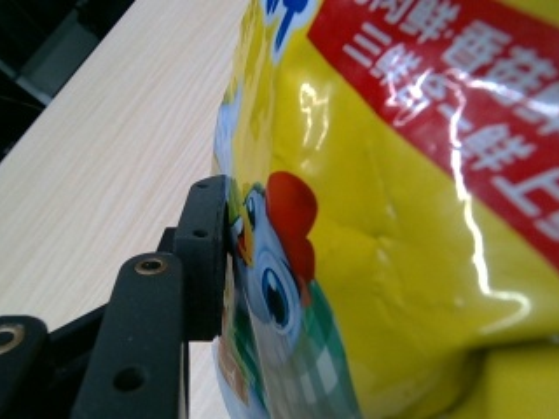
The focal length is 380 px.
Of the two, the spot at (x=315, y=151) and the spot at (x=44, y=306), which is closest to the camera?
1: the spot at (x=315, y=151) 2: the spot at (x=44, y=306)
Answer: 1
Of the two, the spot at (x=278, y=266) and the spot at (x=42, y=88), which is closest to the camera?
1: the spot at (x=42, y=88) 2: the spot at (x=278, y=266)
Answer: 2
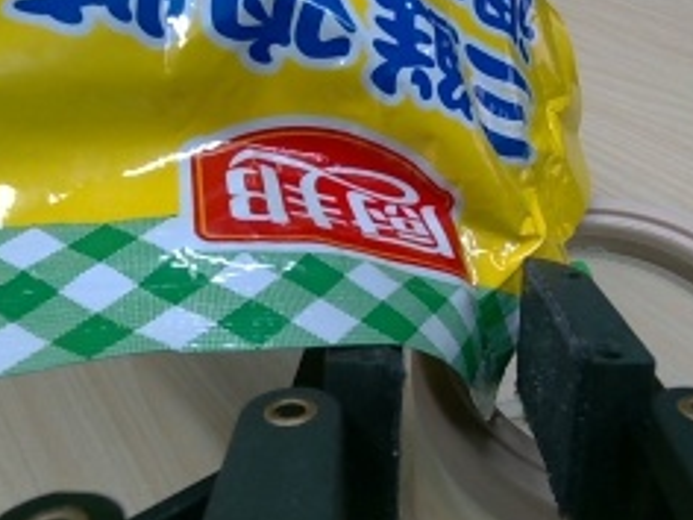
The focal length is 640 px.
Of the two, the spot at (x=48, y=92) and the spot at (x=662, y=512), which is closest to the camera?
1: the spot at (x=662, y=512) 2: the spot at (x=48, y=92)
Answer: 1
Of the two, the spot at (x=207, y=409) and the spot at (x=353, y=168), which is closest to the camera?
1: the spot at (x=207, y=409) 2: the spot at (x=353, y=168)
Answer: 2
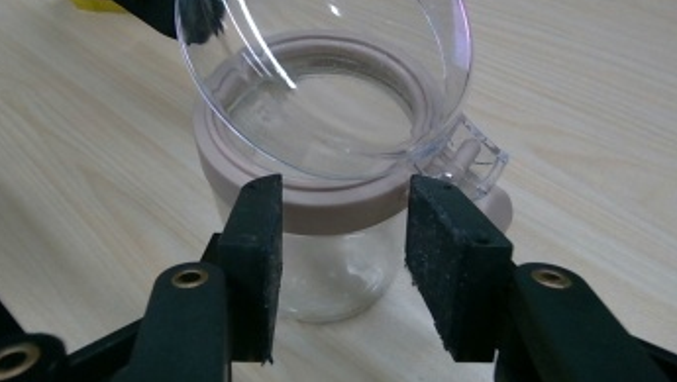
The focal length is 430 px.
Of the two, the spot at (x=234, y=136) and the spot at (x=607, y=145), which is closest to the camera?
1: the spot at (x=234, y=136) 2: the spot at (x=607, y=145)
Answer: 1
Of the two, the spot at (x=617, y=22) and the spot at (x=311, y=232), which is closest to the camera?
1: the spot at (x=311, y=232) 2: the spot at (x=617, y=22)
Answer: 1
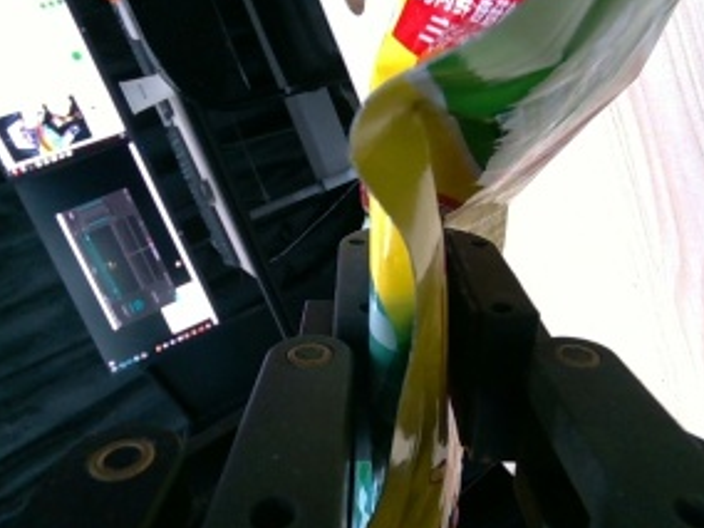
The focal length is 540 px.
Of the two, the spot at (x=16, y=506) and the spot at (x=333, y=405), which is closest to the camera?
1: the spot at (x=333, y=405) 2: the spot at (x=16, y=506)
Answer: 1
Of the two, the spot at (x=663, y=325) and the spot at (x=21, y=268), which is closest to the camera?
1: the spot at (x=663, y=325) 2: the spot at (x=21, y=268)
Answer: 1
